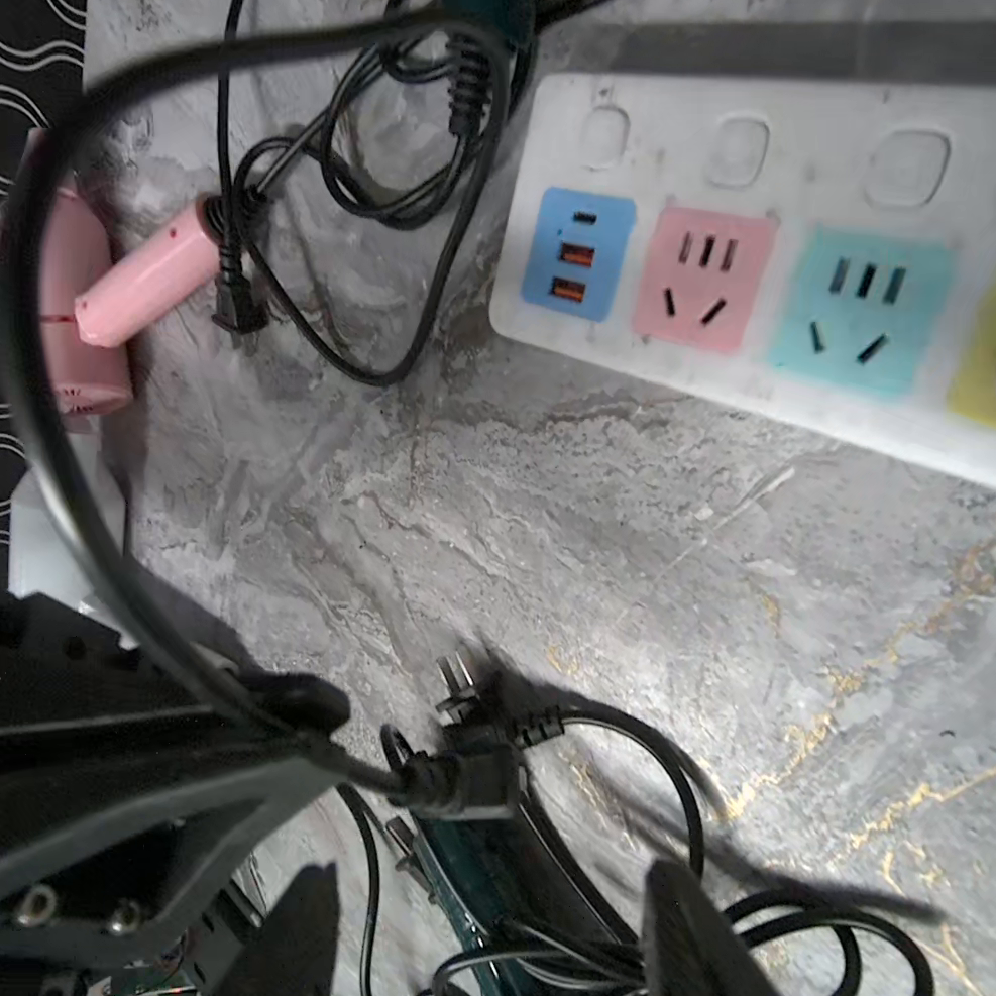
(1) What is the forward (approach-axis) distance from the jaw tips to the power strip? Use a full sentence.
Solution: The remaining forward travel before the fingers are even with the power strip is 9.7cm.
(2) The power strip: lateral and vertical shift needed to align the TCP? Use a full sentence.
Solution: The in-plane displacement between the gripper axis and the power strip amounts to 10.4cm to the right and 6.4cm up.
